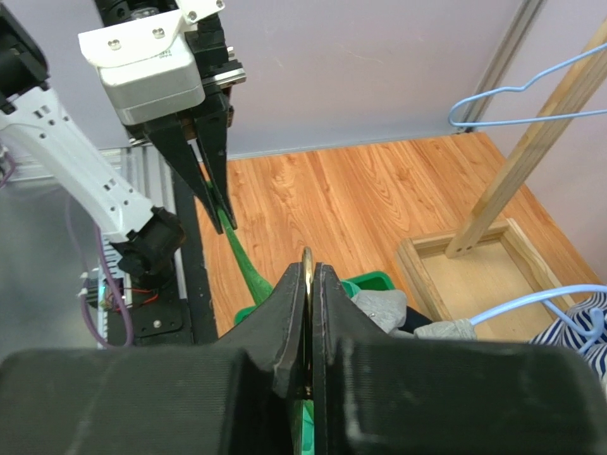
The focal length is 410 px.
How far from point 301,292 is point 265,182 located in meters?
0.707

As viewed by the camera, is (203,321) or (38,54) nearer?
(38,54)

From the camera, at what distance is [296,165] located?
85.2 centimetres

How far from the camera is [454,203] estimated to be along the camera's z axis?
2.743 ft

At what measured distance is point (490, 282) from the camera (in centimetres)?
72.0

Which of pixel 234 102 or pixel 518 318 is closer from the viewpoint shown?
pixel 518 318

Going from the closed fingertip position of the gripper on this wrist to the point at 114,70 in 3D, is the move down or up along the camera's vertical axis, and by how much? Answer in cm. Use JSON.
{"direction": "up", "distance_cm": 8.5}

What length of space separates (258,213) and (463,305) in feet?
1.303

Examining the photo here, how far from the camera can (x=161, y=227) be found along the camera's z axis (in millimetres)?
548

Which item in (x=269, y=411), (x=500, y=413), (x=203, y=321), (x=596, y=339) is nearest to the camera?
(x=500, y=413)

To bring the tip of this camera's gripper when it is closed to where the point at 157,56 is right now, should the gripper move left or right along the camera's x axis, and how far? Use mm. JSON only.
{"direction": "left", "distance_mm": 66}

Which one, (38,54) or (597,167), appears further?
(597,167)

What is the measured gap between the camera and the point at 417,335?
426mm

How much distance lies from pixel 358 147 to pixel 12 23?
64.9cm

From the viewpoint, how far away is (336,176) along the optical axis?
2.769 ft

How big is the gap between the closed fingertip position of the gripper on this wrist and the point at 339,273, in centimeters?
56.3

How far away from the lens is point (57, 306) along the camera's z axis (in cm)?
61.2

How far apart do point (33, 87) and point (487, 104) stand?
3.009 feet

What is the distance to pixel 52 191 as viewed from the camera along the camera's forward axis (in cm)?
73.8

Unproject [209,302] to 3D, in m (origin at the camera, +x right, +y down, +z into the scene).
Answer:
(-0.149, 0.119, 0.651)

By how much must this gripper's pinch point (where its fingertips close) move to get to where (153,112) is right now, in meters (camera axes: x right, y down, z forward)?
(-0.073, -0.072, 0.045)

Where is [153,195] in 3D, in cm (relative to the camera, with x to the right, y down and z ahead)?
(-27.7, -5.9, 75.9)

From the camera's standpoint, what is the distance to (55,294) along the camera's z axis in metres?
0.623

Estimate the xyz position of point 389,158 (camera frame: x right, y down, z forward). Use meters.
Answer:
(0.189, -0.153, 0.895)

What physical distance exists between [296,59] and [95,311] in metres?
0.556

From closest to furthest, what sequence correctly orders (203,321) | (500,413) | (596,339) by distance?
(500,413) → (596,339) → (203,321)

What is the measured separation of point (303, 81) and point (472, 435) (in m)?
0.835
